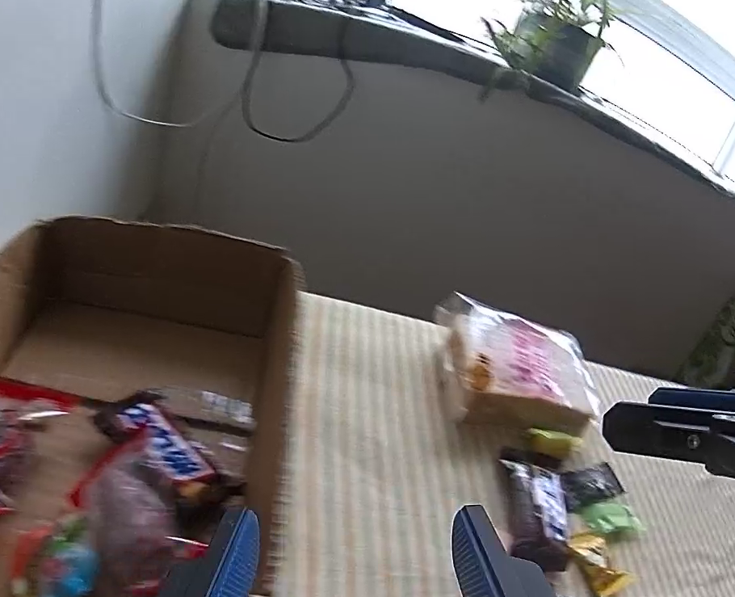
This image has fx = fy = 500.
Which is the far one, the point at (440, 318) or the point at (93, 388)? The point at (440, 318)
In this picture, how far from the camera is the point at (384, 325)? 35.7 cm
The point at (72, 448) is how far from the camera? 20.0 cm
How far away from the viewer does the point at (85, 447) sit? 20.4 cm
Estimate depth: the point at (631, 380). 41.0 cm
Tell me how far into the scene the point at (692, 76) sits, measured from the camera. 127.0 cm
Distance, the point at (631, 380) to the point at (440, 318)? 21.2 cm
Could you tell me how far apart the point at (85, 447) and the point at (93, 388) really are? 3.8 cm
